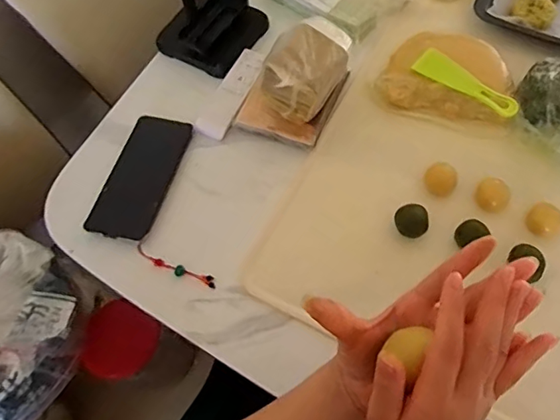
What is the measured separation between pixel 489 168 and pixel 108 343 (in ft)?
1.745

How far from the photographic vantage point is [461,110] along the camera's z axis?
1.922ft

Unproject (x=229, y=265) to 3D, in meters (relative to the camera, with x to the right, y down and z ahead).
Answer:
(-0.054, 0.060, 0.572)

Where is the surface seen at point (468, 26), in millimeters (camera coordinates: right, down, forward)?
(274, -267, 662)

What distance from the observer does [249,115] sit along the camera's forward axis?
61.7cm

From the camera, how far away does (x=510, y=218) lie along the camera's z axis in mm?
540

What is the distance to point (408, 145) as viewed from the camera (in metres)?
0.590

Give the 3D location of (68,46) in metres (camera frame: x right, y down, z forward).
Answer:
(-0.334, -0.263, 0.811)

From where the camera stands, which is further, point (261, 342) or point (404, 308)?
point (261, 342)

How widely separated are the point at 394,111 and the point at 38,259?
455 mm

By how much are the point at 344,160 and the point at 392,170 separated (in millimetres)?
61

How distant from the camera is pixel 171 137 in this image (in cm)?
63.5

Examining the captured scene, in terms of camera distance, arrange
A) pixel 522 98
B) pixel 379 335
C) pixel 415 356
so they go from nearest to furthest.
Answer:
1. pixel 415 356
2. pixel 379 335
3. pixel 522 98

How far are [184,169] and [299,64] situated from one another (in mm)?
195

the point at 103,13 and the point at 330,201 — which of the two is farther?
the point at 103,13

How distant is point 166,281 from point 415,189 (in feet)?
0.985

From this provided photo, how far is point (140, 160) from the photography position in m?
0.629

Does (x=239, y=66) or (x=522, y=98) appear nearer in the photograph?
(x=522, y=98)

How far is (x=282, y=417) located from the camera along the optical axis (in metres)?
0.418

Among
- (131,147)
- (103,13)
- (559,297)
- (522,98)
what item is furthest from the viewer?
(103,13)

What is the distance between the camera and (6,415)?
574 millimetres

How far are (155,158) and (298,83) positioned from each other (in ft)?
0.679

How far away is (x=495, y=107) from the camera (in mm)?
559
